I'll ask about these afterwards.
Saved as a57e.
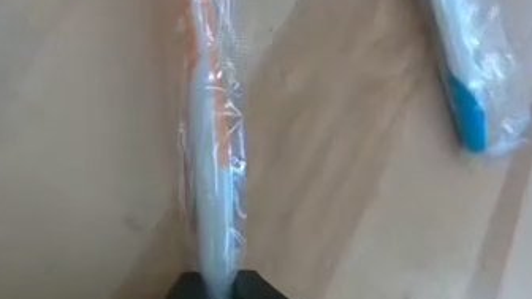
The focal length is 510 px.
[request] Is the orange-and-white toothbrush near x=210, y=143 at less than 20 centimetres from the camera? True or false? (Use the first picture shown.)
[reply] True.
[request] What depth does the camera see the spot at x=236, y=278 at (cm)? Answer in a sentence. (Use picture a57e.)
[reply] From where the picture was taken, the spot at x=236, y=278 is about 9.8 centimetres away.
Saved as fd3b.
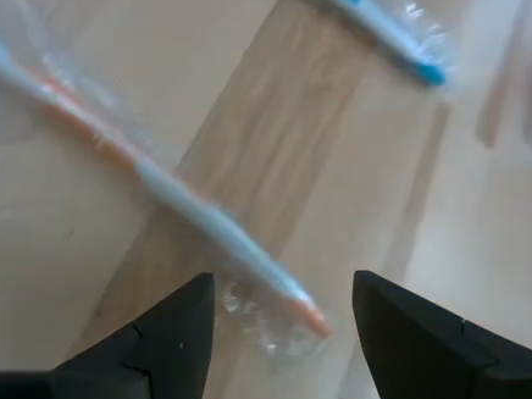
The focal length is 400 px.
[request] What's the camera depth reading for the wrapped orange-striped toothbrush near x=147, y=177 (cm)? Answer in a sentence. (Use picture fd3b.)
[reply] The distance between the lens and the wrapped orange-striped toothbrush near x=147, y=177 is 11.6 centimetres.
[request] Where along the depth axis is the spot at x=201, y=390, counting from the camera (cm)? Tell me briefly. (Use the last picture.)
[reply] The depth of the spot at x=201, y=390 is 8.5 centimetres.
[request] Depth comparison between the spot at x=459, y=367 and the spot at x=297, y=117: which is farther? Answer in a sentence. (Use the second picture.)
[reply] Of the two, the spot at x=459, y=367 and the spot at x=297, y=117, the farther is the spot at x=297, y=117.
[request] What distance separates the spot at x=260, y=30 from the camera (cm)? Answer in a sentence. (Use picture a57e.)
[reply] Measured from the camera, the spot at x=260, y=30 is 13.2 centimetres away.
